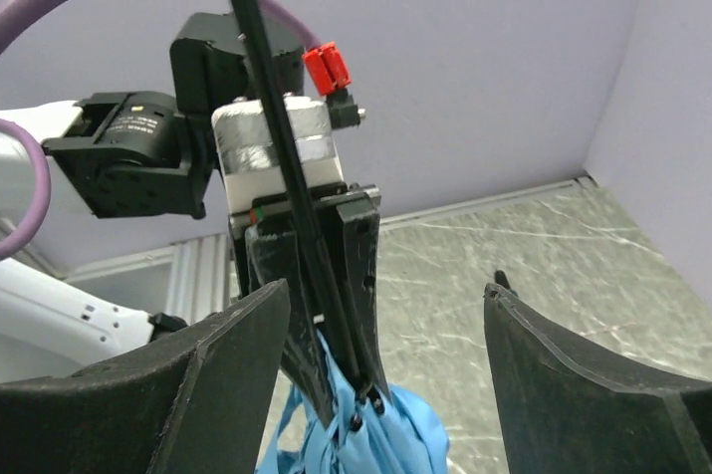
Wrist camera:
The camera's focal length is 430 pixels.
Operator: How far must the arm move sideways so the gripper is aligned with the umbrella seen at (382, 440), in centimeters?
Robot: 0.4 centimeters to the left
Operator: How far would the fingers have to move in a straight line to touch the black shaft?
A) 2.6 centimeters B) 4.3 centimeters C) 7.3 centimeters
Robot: C)
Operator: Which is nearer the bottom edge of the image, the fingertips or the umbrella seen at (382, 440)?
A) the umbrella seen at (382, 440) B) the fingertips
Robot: A)
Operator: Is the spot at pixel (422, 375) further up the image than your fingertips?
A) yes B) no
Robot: B)
